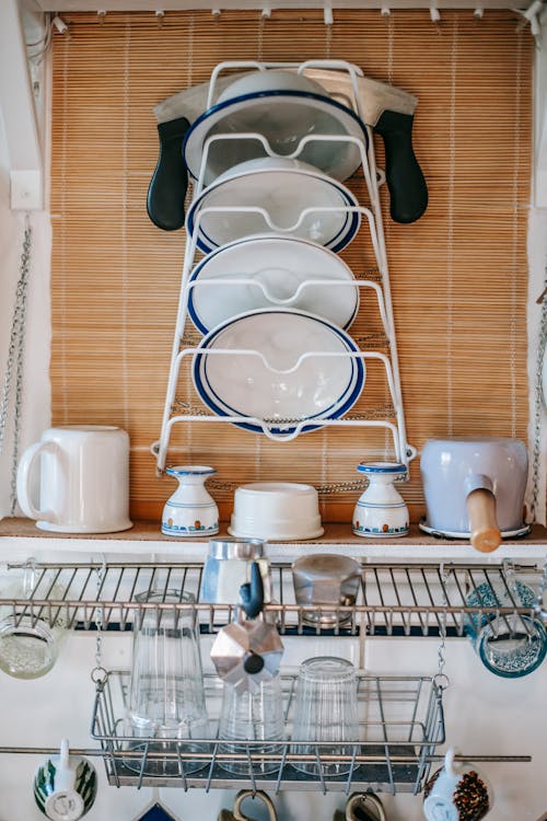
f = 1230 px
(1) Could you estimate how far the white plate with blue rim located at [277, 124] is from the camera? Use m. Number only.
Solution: 1.23
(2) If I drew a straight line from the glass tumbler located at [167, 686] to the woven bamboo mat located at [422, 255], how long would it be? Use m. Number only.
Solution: 0.51
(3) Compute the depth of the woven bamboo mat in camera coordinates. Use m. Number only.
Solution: 1.30
